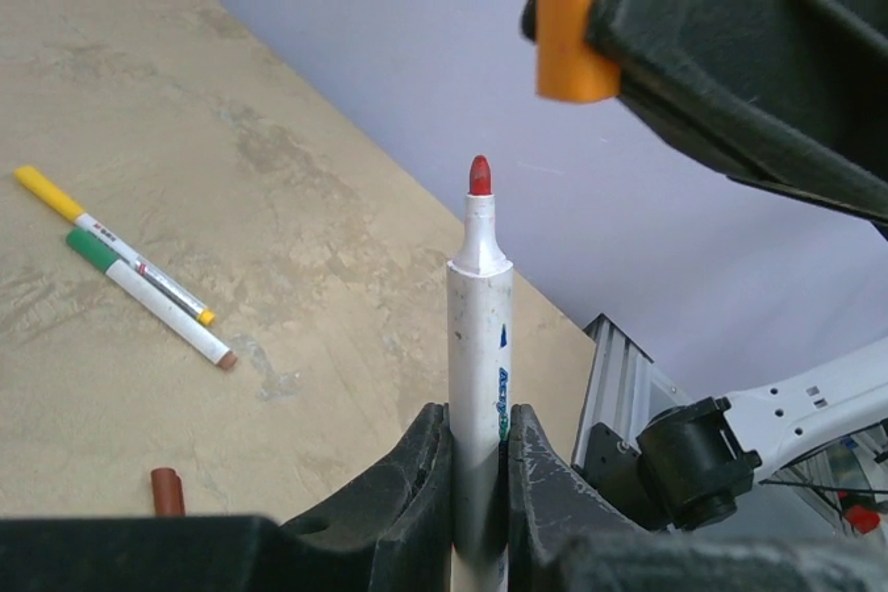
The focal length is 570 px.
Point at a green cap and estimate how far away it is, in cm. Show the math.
Position in the image: (82, 240)
Opposite edges: (70, 231), (111, 264)
Span in pixels = √((111 − 70)² + (264 − 231)²) = 53 px
Actual span ≈ 3.1 cm
Distance = focal length × actual span / span in pixels = 570 × 3.1 / 53 = 33.3 cm
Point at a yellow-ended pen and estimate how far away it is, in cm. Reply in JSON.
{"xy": [28, 176], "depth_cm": 34.5}
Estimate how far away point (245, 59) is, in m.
0.586
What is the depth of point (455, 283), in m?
0.105
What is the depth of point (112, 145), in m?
0.412
